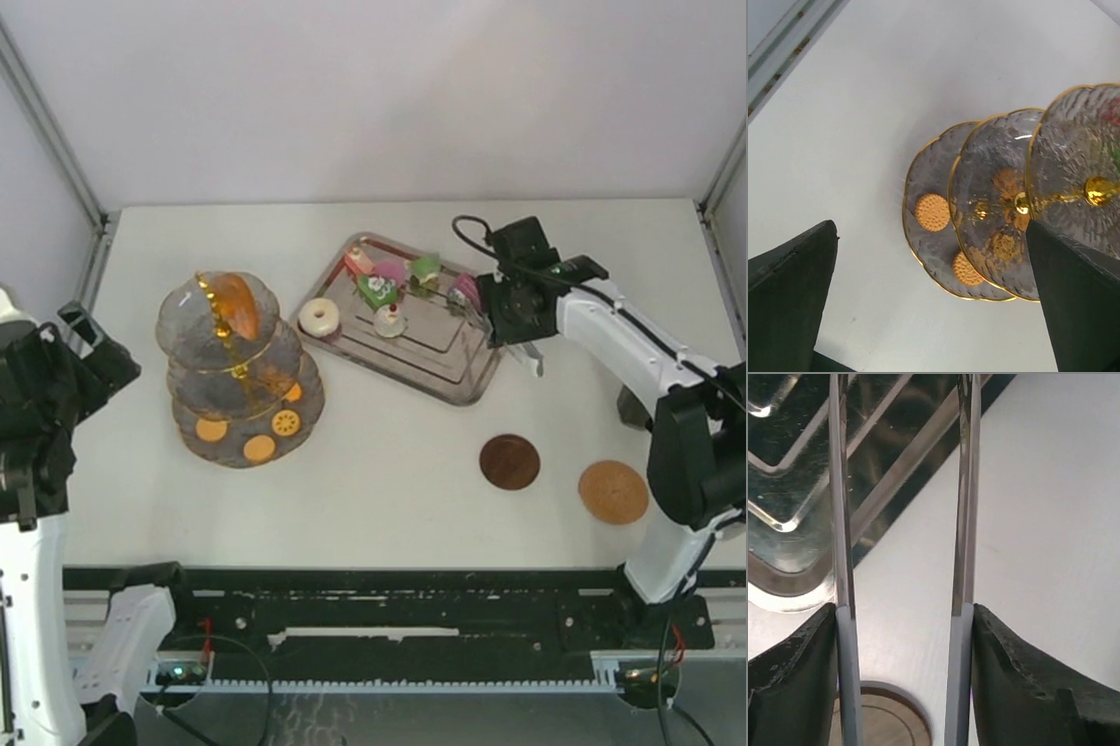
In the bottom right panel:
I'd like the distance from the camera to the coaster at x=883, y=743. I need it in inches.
I'd estimate 11.4 in.
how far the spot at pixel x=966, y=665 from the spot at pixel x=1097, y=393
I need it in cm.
My estimate is 17.2 cm.
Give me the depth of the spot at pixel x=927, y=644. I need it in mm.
It's 271 mm away.
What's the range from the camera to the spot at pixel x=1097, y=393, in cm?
Its depth is about 23.2 cm.
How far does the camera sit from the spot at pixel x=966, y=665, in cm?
13.5 cm, roughly.
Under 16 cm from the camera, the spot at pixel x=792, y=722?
Yes.
